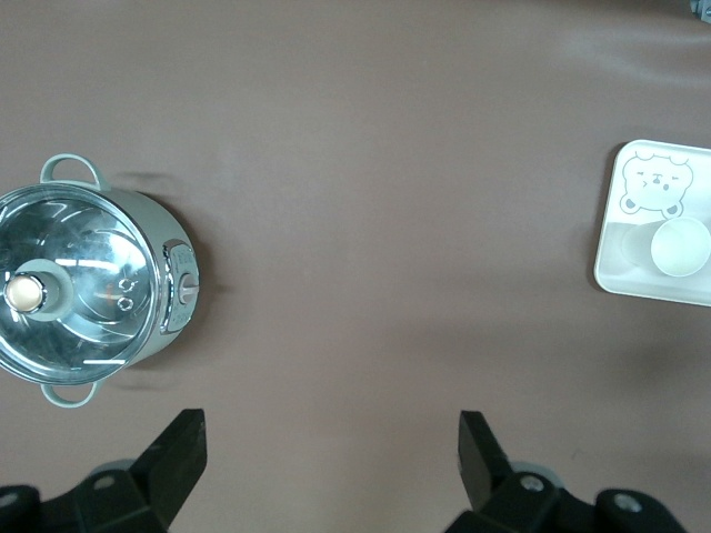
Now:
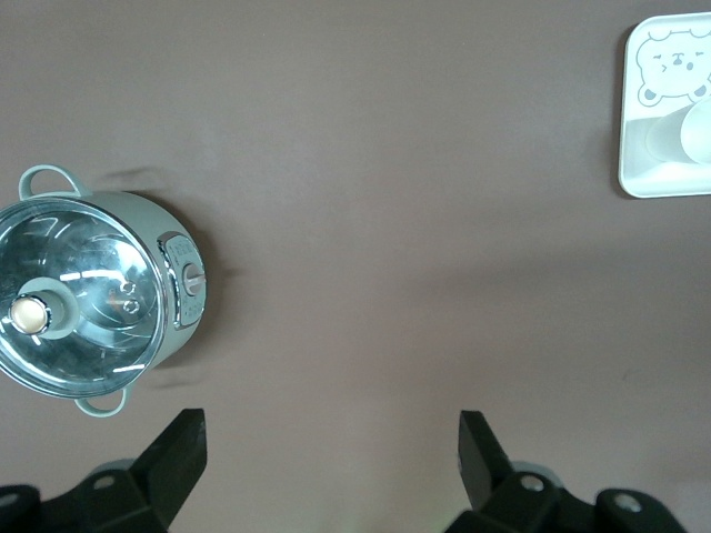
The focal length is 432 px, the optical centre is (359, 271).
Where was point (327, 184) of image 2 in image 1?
[331, 224]
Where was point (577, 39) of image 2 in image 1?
[575, 143]
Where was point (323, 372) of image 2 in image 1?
[291, 401]
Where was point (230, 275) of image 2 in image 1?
[221, 291]
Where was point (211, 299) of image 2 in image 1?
[198, 310]
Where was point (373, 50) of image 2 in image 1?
[397, 114]
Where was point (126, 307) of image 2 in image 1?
[120, 302]
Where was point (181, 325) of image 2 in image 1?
[166, 331]
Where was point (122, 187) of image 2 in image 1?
[136, 187]
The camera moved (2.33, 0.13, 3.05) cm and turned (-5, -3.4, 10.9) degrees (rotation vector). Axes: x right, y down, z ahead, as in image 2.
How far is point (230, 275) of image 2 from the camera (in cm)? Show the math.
In image 1: (221, 291)
Lens distortion: small
With the camera's turn undone = (221, 291) rotated by (5, 3.4, -10.9) degrees = (252, 276)
Shift in x = 252 − 230 = 22 px
Pixels from centre = 252 − 359 = -107 px
Depth = (focal length × move right − pixels from centre × move ahead) / shift = (432 × 2.33 − (-107) × 3.05) / 22 = (1006.56 − (-326.35)) / 22 = 1332.91 / 22 = 60.6 cm
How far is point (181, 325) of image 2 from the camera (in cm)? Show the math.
In image 1: (166, 331)
Lens distortion: small
With the camera's turn undone = (166, 331) rotated by (5, 3.4, -10.9) degrees = (209, 324)
Shift in x = 209 − 181 = 28 px
Pixels from centre = 209 − 359 = -150 px
Depth = (focal length × move right − pixels from centre × move ahead) / shift = (432 × 2.33 − (-150) × 3.05) / 28 = (1006.56 − (-457.5)) / 28 = 1464.06 / 28 = 52.3 cm
